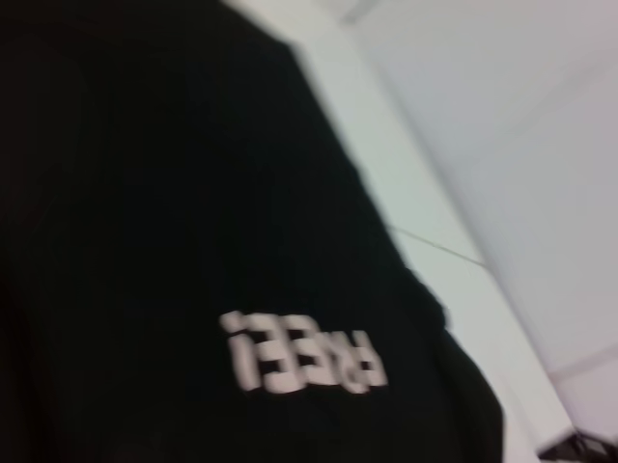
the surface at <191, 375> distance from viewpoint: 30.7 centimetres.
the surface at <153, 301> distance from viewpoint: 31.6 centimetres.
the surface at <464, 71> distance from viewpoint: 100.9 centimetres.
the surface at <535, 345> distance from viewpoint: 89.4 centimetres.
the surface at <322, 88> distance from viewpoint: 80.2 centimetres.
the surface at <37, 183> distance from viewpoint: 30.0 centimetres.
